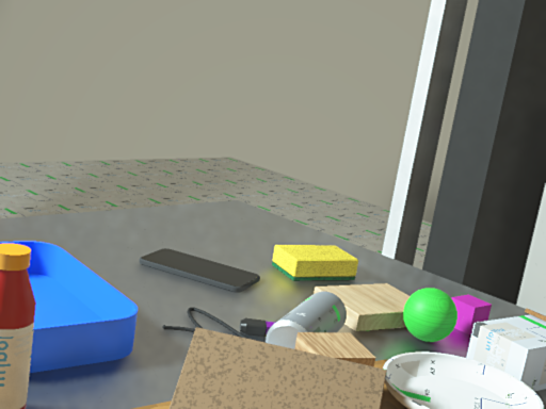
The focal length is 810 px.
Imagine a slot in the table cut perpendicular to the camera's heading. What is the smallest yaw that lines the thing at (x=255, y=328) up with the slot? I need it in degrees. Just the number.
5
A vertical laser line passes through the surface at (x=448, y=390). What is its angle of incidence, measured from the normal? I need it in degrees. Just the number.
0
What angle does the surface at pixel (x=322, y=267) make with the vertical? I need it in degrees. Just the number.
0
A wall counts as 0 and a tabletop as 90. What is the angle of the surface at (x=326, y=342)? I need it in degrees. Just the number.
90
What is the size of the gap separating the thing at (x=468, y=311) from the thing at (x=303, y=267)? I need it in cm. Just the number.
17.3
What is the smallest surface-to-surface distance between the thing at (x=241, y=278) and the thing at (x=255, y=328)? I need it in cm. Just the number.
12.1
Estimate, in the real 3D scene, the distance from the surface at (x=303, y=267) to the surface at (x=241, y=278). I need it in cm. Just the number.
10.2
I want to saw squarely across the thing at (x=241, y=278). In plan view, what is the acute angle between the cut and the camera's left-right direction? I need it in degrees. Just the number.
69
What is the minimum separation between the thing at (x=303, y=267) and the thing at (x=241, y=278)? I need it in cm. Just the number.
5.2
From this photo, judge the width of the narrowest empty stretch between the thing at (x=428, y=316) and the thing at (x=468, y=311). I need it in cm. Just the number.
4.4
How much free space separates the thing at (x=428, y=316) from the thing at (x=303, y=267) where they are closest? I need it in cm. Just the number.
17.9
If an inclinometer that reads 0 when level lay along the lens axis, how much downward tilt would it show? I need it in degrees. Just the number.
13
